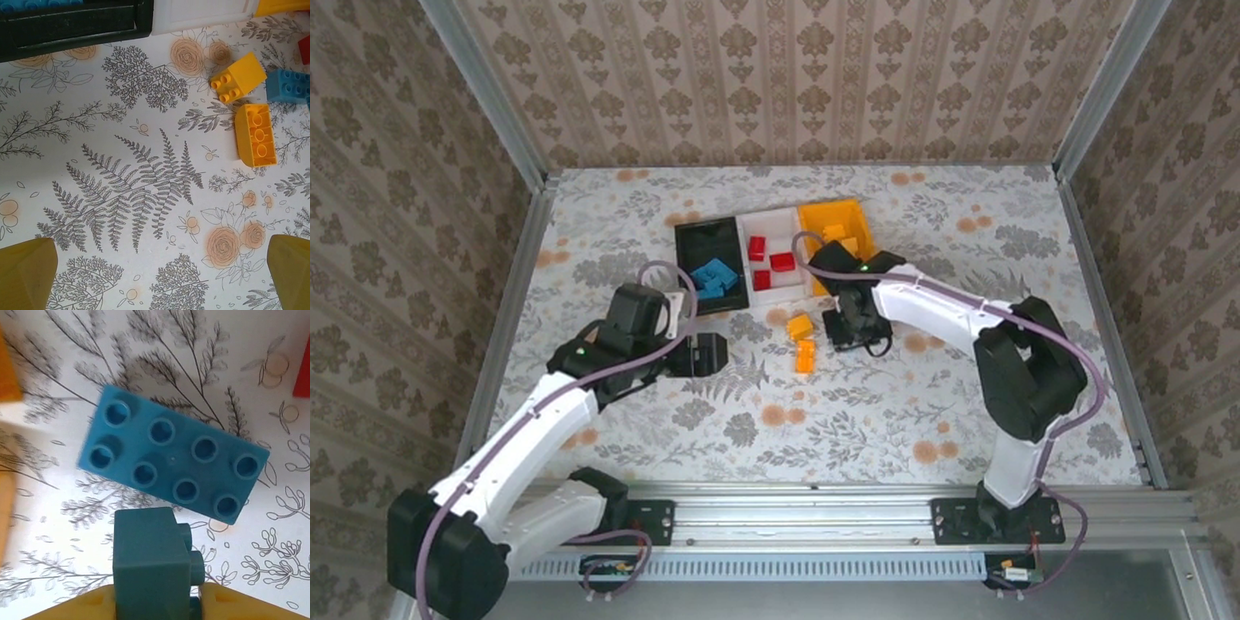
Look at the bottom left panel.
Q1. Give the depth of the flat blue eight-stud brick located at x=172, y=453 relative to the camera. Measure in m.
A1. 0.110 meters

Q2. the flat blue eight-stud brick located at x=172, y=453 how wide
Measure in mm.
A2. 31 millimeters

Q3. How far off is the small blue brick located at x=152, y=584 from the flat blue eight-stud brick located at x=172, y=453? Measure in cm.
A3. 5.0 centimeters

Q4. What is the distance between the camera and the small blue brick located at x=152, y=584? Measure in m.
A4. 0.074 meters

